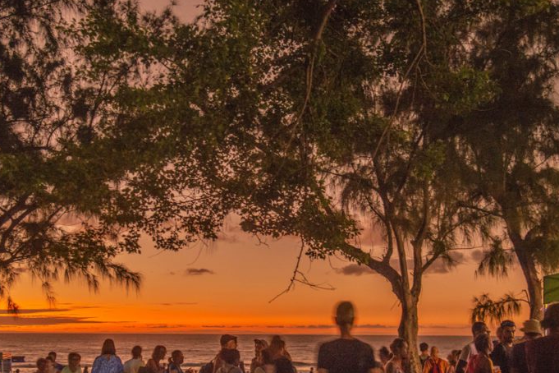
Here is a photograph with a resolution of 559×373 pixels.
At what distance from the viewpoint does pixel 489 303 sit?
1960 centimetres

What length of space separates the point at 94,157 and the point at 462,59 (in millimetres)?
8438

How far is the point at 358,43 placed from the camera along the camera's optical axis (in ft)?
33.0

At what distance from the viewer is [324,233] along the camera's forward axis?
13807mm

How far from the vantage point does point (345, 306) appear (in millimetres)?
5759

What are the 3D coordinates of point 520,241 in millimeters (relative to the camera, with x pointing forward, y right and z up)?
(19413, 5837, -1324)

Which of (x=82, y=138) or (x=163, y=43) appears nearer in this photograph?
(x=163, y=43)

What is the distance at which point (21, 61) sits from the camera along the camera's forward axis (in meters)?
13.8

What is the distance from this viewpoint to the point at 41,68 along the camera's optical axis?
14.2 meters

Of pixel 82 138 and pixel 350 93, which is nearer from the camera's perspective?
pixel 350 93

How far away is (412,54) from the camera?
11.1m

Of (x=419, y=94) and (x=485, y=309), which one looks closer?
(x=419, y=94)

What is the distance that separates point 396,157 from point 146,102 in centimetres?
732

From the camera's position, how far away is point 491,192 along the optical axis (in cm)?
1890

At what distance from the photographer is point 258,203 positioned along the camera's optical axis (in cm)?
1115

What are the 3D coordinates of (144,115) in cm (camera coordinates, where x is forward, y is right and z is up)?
(1134, -191, 100)

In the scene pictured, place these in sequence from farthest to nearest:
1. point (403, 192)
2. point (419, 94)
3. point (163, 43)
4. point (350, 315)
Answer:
point (403, 192) > point (419, 94) > point (163, 43) > point (350, 315)

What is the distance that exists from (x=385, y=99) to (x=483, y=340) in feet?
26.7

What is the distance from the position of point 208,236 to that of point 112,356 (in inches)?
107

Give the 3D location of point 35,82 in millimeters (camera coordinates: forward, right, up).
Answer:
(14094, -4293, 1827)

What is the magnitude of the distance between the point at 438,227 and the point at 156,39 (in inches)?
383

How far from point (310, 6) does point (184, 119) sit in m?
2.36

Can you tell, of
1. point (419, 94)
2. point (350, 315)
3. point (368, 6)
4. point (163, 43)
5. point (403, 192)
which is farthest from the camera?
point (403, 192)
